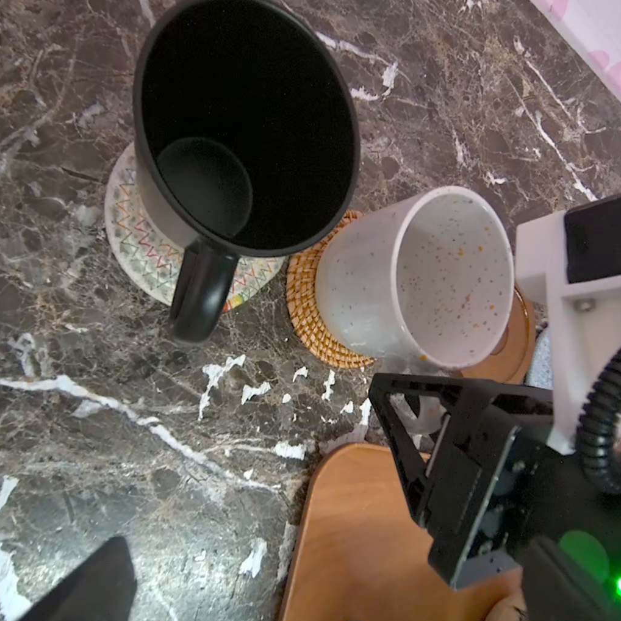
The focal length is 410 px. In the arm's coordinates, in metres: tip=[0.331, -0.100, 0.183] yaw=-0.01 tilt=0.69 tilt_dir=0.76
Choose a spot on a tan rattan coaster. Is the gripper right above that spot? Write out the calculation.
Tan rattan coaster: pixel (311, 315)
Spot straight below the gripper: (177, 416)
Gap right in the image: about 0.085 m
Gap up in the image: about 0.056 m
Image right, in the arm's axes = (cos(yaw), sin(yaw)) = (cos(-0.01), sin(-0.01)) = (1.000, -0.010)
Image up, in the arm's axes = (-sin(yaw), cos(yaw)) = (0.010, 1.000)
Move = gap right * image right + gap up * image up = 0.085 * (1.000, -0.010) + 0.056 * (0.010, 1.000) = (0.086, 0.055) m
Target = tip + move = (0.331, -0.100) + (0.086, 0.055) = (0.417, -0.045) m
Length of the move = sqrt(0.086^2 + 0.055^2) = 0.102 m
Lined up (within 0.02 m)? 0.102 >= 0.02, so no
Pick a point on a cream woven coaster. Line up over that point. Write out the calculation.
Cream woven coaster: pixel (128, 227)
Spot straight below the gripper: (177, 416)
Gap right in the image: about -0.026 m
Gap up in the image: about 0.100 m
Image right, in the arm's axes = (cos(yaw), sin(yaw)) = (cos(-0.01), sin(-0.01)) = (1.000, -0.010)
Image up, in the arm's axes = (-sin(yaw), cos(yaw)) = (0.010, 1.000)
Move = gap right * image right + gap up * image up = -0.026 * (1.000, -0.010) + 0.100 * (0.010, 1.000) = (-0.025, 0.100) m
Target = tip + move = (0.331, -0.100) + (-0.025, 0.100) = (0.306, 0.000) m
Length of the move = sqrt((-0.025)^2 + 0.100^2) = 0.103 m
Lined up to begin with (within 0.02 m)? 0.103 >= 0.02, so no
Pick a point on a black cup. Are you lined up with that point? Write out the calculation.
Black cup: pixel (249, 126)
Spot straight below the gripper: (177, 416)
Gap right in the image: about 0.028 m
Gap up in the image: about 0.147 m
Image right, in the arm's axes = (cos(yaw), sin(yaw)) = (cos(-0.01), sin(-0.01)) = (1.000, -0.010)
Image up, in the arm's axes = (-sin(yaw), cos(yaw)) = (0.010, 1.000)
Move = gap right * image right + gap up * image up = 0.028 * (1.000, -0.010) + 0.147 * (0.010, 1.000) = (0.029, 0.147) m
Target = tip + move = (0.331, -0.100) + (0.029, 0.147) = (0.360, 0.047) m
Length of the move = sqrt(0.029^2 + 0.147^2) = 0.150 m
Lined up (within 0.02 m)? 0.150 >= 0.02, so no
